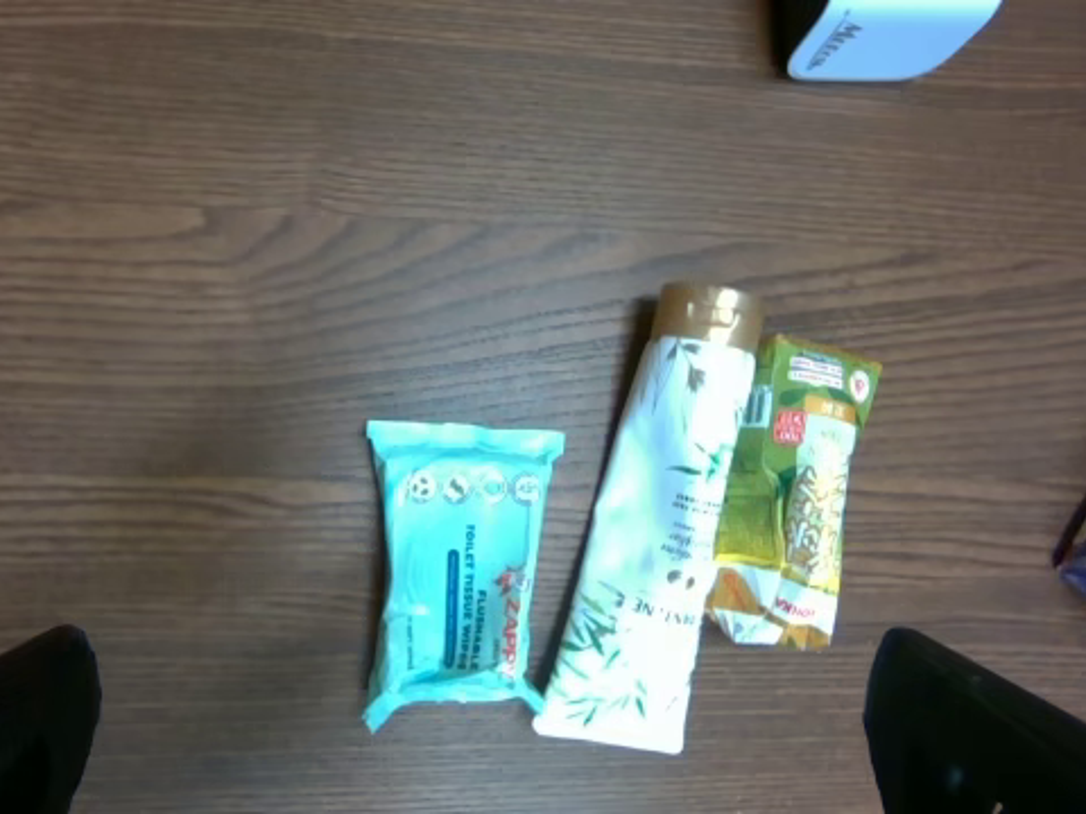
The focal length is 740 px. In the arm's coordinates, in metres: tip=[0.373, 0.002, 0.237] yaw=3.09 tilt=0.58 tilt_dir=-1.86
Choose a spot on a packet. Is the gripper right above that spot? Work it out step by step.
Packet: pixel (462, 475)
Going straight down, the gripper lands at: (387, 541)
Gap right in the image ≈ 0.032 m
Gap up in the image ≈ 0.029 m
Image right, in the arm's axes = (cos(yaw), sin(yaw)) = (cos(3.09), sin(3.09)) = (-0.999, 0.052)
Image up, in the arm's axes = (-sin(yaw), cos(yaw)) = (-0.052, -0.999)
Move = gap right * image right + gap up * image up = 0.032 * (-0.999, 0.052) + 0.029 * (-0.052, -0.999) = (-0.033, -0.027) m
Target = tip + move = (0.373, 0.002) + (-0.033, -0.027) = (0.340, -0.025) m
Length of the move = sqrt((-0.033)^2 + (-0.027)^2) = 0.043 m
Lined up (within 0.02 m)? 0.043 >= 0.02, so no
